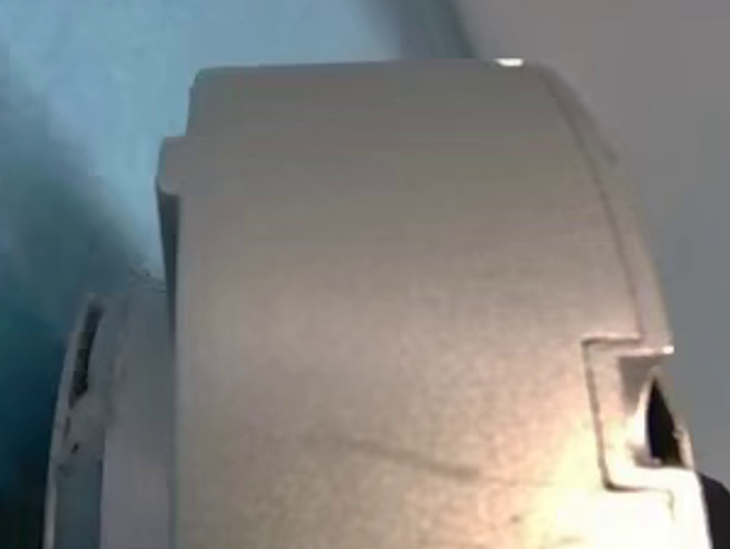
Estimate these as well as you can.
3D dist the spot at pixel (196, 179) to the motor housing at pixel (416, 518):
0.03 m.
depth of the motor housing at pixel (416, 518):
0.06 m.
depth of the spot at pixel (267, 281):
0.06 m.
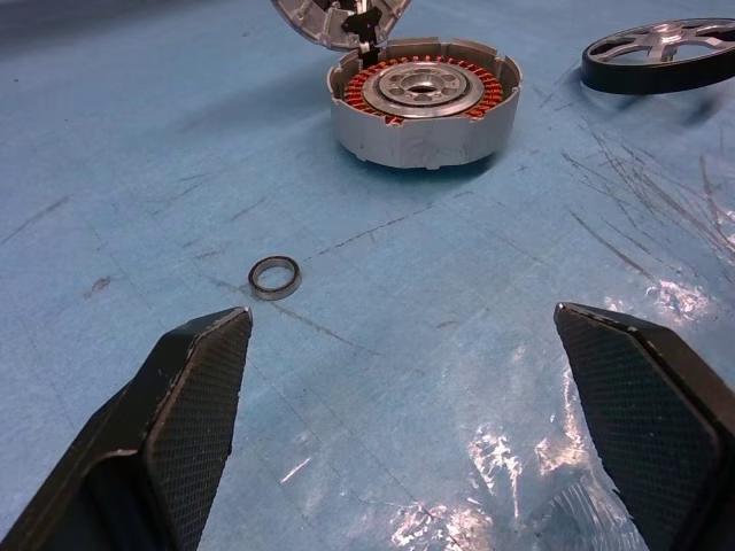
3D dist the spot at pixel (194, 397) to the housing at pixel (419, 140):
0.15 m.
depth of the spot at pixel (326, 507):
0.12 m.
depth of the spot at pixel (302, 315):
0.17 m.
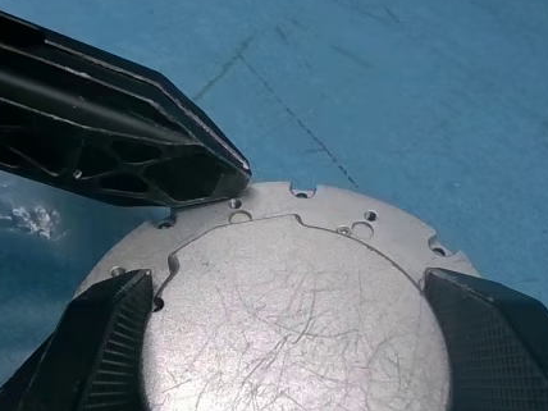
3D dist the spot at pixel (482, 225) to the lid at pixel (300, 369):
0.11 m.
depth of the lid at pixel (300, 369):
0.09 m.
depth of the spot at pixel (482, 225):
0.18 m.
